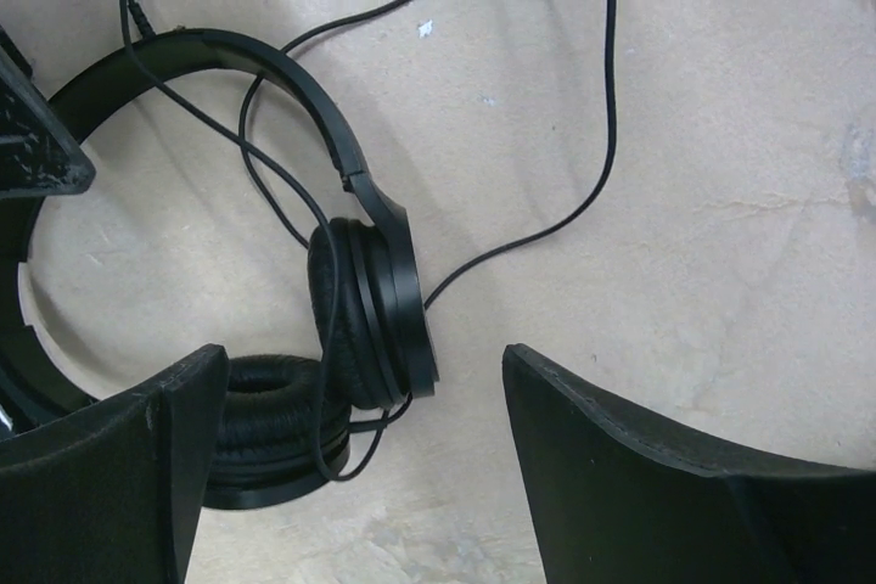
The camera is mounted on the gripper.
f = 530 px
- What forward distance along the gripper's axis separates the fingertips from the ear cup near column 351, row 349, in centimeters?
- About 0.8cm.
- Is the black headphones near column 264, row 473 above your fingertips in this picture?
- No.
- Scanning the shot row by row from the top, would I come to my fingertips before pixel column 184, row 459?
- Yes.
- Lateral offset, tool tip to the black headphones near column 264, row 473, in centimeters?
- 3.2cm to the left or so.
